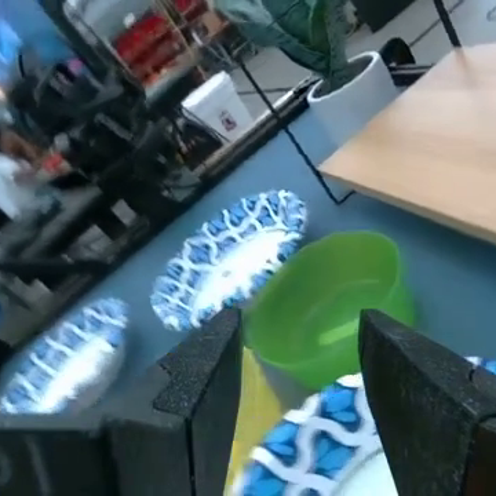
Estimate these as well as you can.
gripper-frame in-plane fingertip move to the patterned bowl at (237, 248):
3.4 cm to the left; 12.8 cm down.
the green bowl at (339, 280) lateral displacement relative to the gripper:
5.4 cm to the right.
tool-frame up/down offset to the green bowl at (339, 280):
9.0 cm down.
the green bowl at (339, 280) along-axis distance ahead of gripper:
22.5 cm.
